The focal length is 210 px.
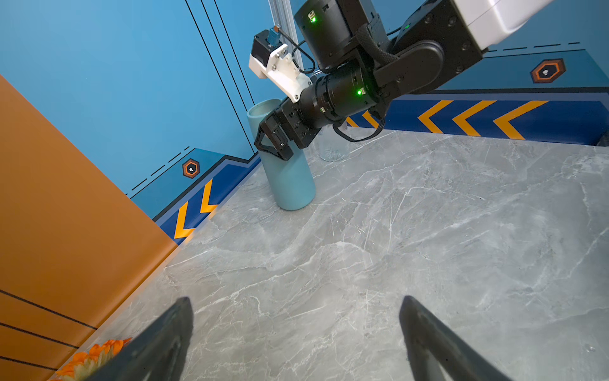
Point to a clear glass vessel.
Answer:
[332,148]

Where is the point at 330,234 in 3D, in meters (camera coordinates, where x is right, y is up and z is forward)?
(0.066, -0.089, 0.422)

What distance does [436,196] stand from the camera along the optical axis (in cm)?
41.9

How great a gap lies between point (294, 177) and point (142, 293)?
389mm

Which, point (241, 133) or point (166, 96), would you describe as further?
point (241, 133)

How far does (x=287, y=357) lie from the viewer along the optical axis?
301 mm

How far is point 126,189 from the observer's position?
17.01 inches

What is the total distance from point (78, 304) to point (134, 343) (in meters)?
0.530

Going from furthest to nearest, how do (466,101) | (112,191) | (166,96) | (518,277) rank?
1. (466,101)
2. (166,96)
3. (112,191)
4. (518,277)

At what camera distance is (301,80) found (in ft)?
1.062

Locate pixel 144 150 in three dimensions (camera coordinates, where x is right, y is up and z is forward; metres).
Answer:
(-0.318, 0.069, 0.444)

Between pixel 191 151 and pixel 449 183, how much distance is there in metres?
0.580

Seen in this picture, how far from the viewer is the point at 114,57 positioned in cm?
38.0

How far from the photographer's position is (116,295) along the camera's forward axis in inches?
18.00

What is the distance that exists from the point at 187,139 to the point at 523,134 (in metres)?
0.802

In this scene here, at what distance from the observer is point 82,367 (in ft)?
1.001

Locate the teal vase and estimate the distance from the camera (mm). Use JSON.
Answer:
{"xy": [289, 184], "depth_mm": 439}

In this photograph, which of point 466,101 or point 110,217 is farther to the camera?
point 466,101

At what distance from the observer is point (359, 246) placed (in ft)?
1.271
